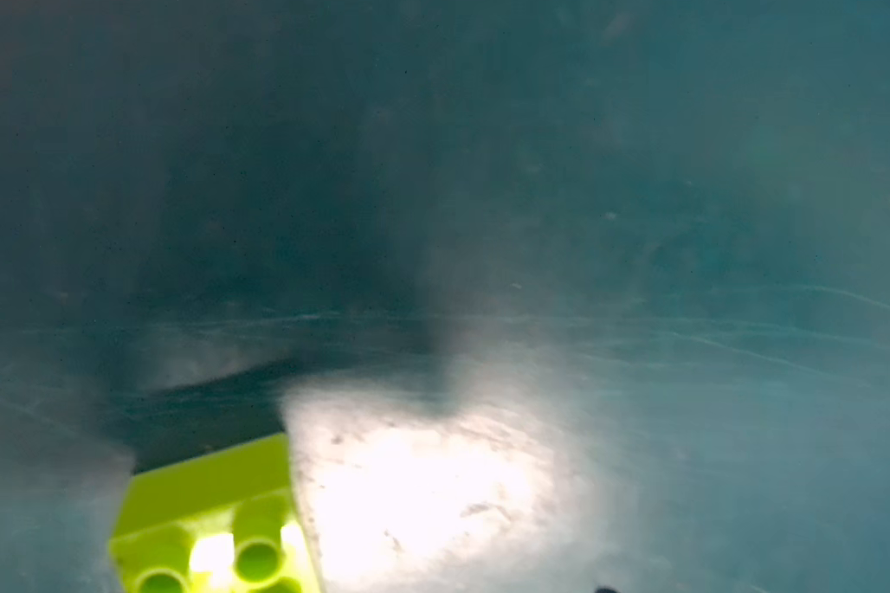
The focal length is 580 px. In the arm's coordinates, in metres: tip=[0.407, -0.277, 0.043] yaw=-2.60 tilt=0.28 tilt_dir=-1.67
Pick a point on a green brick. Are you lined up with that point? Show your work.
Green brick: at (219, 563)
Going straight down, the gripper lands at: (345, 476)
Gap right in the picture ≈ -0.024 m
Gap up in the picture ≈ -0.003 m
Picture right, in the arm's axes = (cos(yaw), sin(yaw)) = (cos(-2.60), sin(-2.60)) = (-0.857, -0.516)
Picture up, in the arm's axes = (-sin(yaw), cos(yaw)) = (0.516, -0.857)
Move = gap right · picture right + gap up · picture up = -0.024 · (-0.857, -0.516) + (-0.003) · (0.516, -0.857) = (0.019, 0.015) m
Target = tip + move = (0.407, -0.277) + (0.019, 0.015) = (0.426, -0.262) m
Distance to move = √(0.019² + 0.015²) = 0.024 m
Lined up (within 0.02 m)? 0.024 ≥ 0.02, so no
